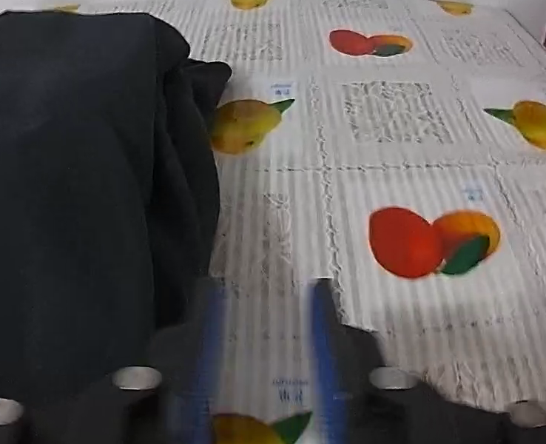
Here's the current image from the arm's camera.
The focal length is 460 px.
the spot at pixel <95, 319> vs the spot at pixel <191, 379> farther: the spot at pixel <95, 319>
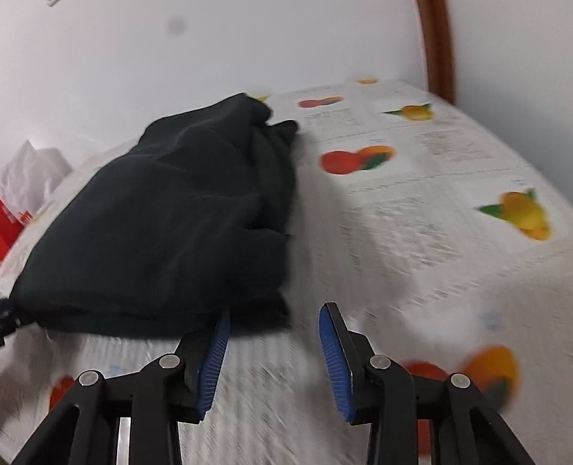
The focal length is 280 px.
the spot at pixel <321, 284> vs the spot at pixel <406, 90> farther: the spot at pixel <406, 90>
